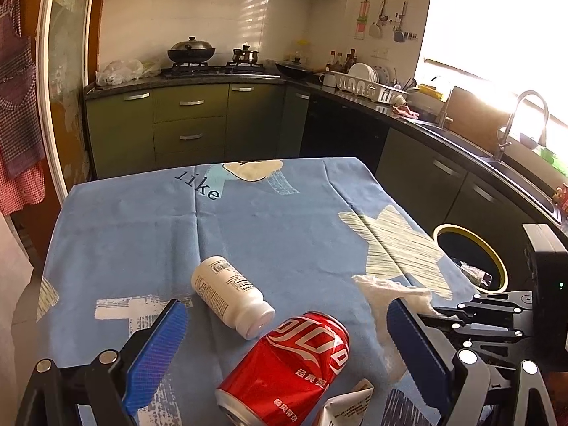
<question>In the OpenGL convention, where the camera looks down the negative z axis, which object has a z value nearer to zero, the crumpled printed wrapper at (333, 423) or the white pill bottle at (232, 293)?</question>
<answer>The crumpled printed wrapper.</answer>
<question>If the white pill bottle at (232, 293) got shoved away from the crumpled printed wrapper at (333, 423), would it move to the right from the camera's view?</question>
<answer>No.</answer>
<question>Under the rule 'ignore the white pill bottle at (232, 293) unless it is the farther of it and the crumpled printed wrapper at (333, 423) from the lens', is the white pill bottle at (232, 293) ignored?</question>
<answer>No.</answer>
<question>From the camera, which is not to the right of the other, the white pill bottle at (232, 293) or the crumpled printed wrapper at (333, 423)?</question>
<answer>The white pill bottle.</answer>
